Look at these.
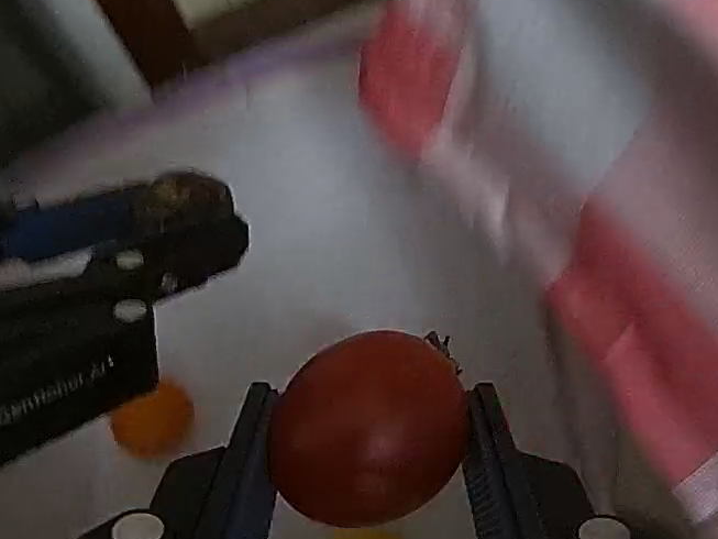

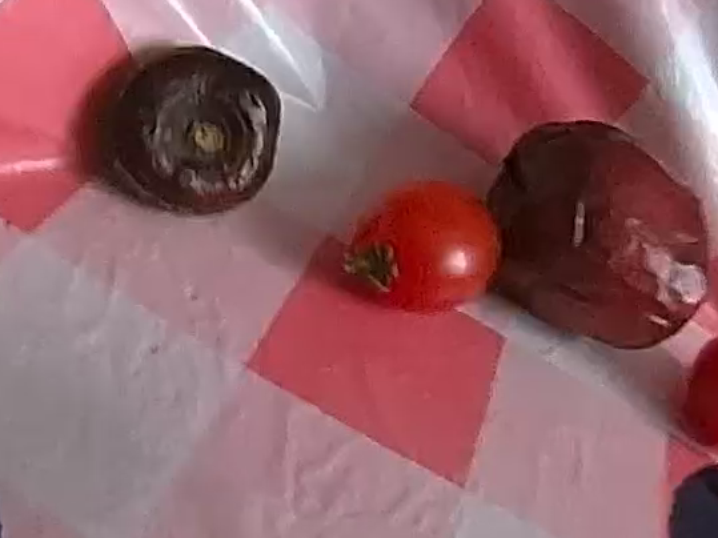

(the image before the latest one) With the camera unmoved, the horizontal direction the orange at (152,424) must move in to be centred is right.
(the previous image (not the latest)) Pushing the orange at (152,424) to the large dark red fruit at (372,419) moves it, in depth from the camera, closer
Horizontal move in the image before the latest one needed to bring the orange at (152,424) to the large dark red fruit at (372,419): right.
